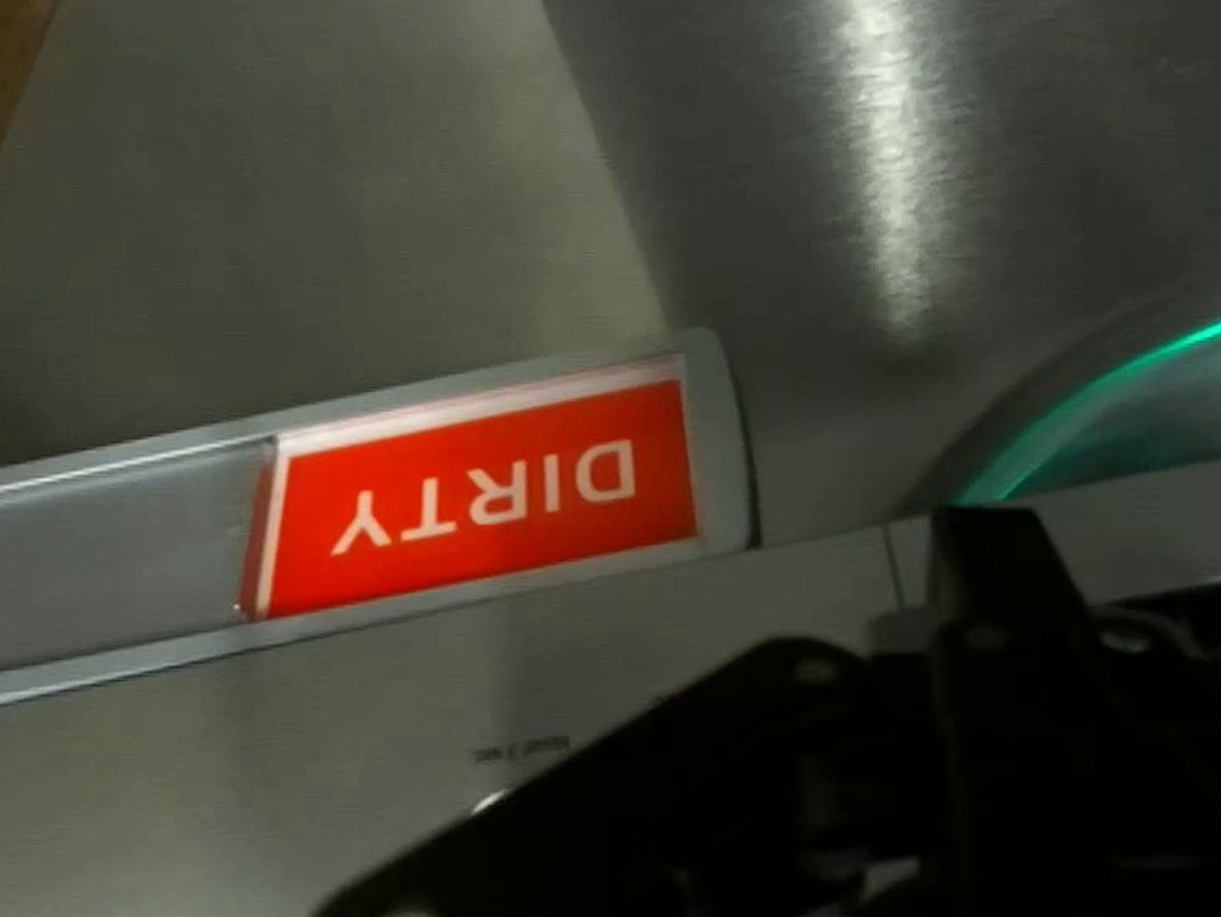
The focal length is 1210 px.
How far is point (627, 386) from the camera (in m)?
0.22
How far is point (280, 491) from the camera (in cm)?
22.0
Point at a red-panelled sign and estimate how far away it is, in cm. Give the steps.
Pixel: (486, 486)
Edge pixels: (254, 530), (689, 447)
Apparent size = √((689 - 254)² + (530 - 447)²) = 443 px
True size ≈ 7.9 cm
Distance from the camera = focal length × true size / apparent size = 1210 × 7.9 / 443 = 21.6 cm
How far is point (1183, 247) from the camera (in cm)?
23.1
